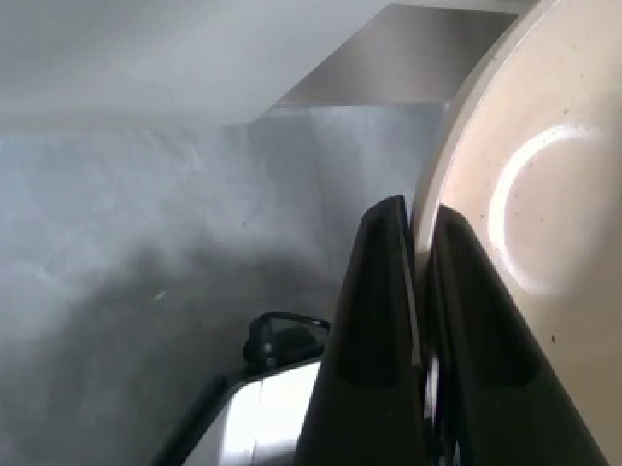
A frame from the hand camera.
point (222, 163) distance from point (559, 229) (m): 0.645
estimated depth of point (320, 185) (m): 0.821
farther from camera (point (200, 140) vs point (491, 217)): point (200, 140)
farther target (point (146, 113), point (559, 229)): point (146, 113)
